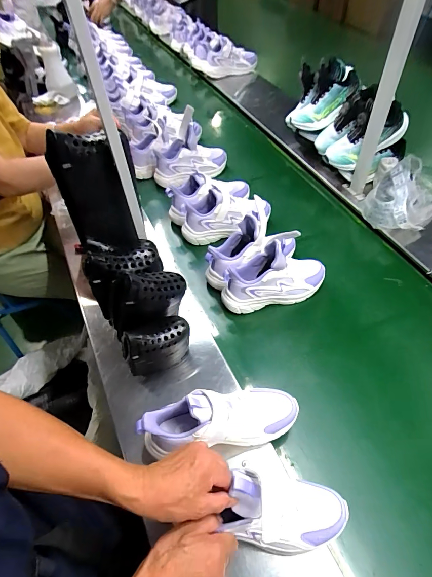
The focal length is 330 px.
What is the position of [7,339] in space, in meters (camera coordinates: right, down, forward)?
(-0.795, 0.218, 1.325)

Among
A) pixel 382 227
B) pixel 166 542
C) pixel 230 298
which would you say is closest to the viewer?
pixel 166 542

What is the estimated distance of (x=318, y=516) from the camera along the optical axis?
400mm

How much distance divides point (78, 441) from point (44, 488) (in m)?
0.052

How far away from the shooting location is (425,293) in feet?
2.474

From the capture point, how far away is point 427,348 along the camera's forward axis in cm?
65.4

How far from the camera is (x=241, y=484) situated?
0.365 metres

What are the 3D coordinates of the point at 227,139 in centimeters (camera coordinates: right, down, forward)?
(6.3, -60.2, 150.8)

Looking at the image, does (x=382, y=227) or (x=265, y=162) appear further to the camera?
(x=265, y=162)

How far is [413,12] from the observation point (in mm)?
725

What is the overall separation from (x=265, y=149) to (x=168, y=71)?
1.145m

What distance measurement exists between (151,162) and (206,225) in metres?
0.352

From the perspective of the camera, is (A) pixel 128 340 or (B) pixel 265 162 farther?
(B) pixel 265 162

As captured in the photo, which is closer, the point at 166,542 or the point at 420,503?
the point at 166,542

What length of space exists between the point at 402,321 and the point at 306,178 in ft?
2.182

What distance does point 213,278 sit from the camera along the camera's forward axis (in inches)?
31.34

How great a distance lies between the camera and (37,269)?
44.20 inches

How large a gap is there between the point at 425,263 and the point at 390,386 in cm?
38.2

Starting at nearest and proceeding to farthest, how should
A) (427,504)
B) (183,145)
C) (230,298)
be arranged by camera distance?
(427,504), (230,298), (183,145)

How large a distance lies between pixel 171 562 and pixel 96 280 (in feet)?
1.541

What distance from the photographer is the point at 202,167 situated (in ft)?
3.731

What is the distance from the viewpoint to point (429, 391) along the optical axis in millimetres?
586

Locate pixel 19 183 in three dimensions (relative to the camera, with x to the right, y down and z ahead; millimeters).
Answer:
(-475, -242, 911)
